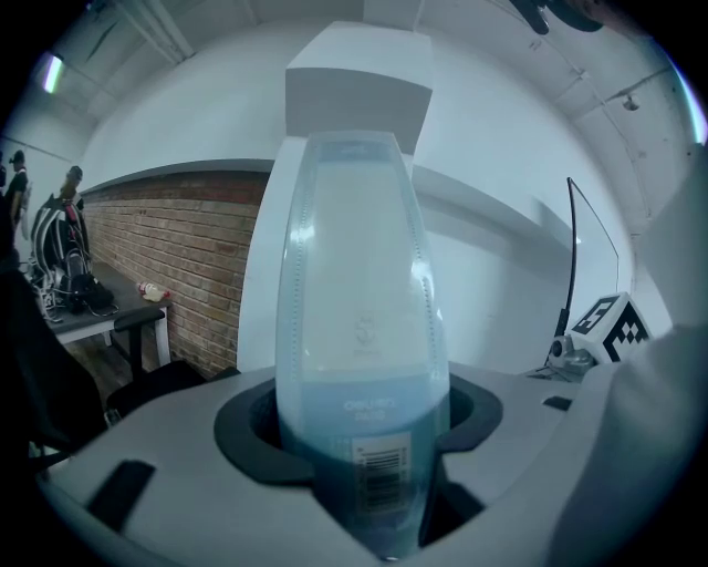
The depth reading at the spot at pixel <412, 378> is 2.4 in.
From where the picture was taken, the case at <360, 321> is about 2.7 in away.
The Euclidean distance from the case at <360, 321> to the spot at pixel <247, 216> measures 30.4 in.
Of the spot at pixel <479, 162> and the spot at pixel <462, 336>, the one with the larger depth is the spot at pixel <462, 336>.
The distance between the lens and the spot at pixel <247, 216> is 24.2 in.
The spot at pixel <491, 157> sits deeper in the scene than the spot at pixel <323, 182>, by 14.5 in.
